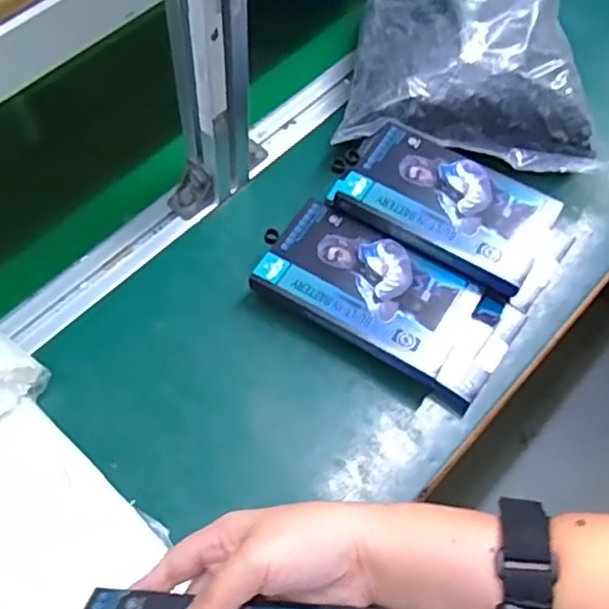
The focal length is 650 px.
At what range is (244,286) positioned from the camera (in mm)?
546

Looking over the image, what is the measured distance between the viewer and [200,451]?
0.484 metres

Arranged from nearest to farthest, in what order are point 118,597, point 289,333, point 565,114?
point 118,597, point 289,333, point 565,114

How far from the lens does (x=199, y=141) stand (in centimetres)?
55.5

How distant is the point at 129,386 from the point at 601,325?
117.0cm

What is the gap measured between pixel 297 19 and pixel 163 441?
1.802ft

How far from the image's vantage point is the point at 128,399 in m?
0.497

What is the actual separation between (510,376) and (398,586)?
0.261m

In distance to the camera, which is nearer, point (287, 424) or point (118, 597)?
point (118, 597)

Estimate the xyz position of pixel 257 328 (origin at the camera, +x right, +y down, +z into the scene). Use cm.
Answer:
(-3.9, 2.0, 53.1)

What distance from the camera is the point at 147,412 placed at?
1.620 ft

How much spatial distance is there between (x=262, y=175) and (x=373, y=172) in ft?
0.382

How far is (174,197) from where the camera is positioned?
0.597 metres

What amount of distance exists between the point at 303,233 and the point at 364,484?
0.689ft

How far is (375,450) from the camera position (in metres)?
0.492

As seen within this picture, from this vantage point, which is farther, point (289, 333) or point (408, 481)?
point (289, 333)

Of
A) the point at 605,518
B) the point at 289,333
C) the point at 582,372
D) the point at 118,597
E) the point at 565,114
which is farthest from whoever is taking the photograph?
the point at 582,372

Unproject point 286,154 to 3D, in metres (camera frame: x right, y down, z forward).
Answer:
(-0.018, -0.143, 0.644)

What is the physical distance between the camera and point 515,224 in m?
0.545

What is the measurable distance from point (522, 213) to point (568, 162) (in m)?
0.103

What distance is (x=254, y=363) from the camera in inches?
20.45

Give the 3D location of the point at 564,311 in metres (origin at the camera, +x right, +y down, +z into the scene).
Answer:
(0.222, 0.007, 0.566)

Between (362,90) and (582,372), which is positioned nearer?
(362,90)
